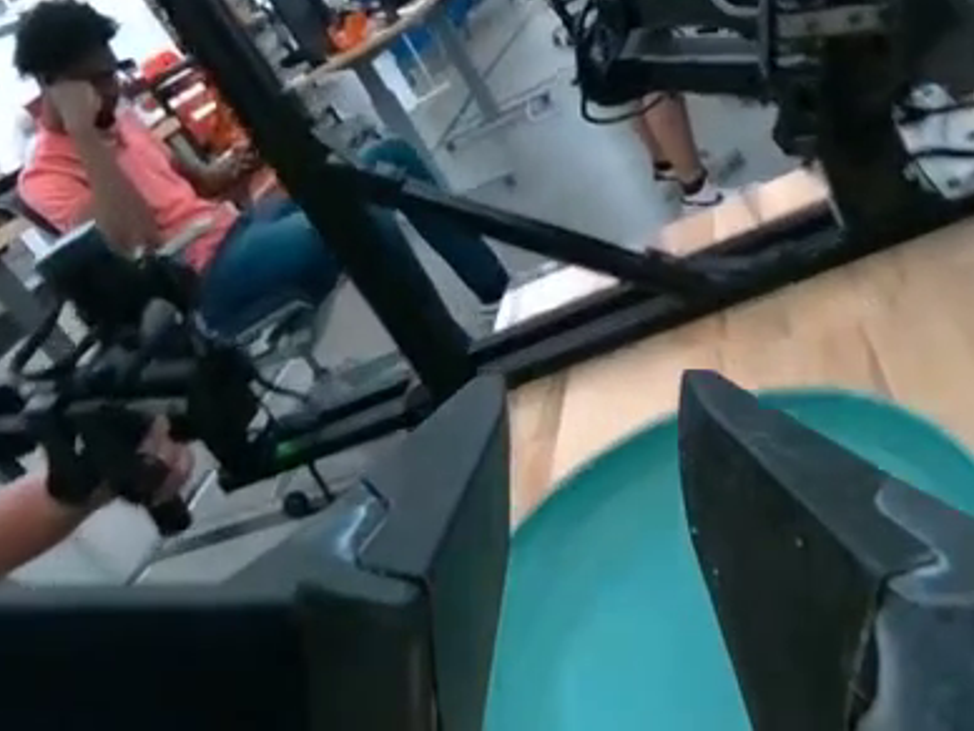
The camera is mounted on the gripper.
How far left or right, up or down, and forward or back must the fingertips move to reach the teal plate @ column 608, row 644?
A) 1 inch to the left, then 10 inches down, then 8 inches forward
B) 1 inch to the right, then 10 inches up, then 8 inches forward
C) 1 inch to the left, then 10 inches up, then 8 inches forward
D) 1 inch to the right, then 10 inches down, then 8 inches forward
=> D) 1 inch to the right, then 10 inches down, then 8 inches forward
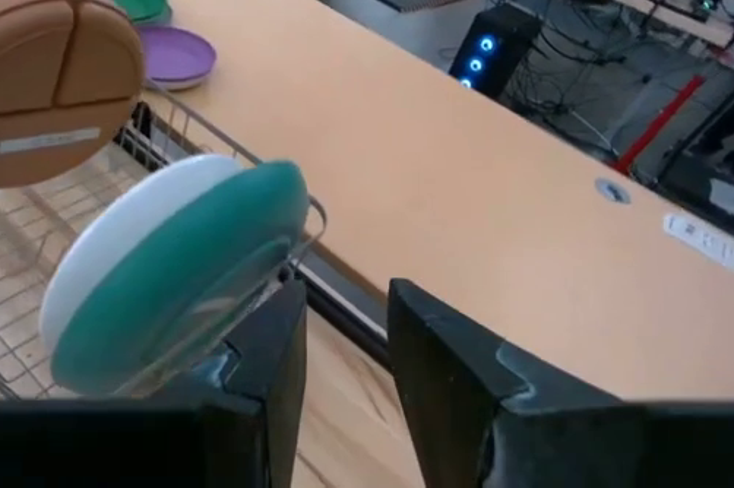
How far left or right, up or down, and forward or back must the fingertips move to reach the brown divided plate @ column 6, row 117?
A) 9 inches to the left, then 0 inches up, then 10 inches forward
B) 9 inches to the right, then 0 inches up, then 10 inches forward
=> A) 9 inches to the left, then 0 inches up, then 10 inches forward
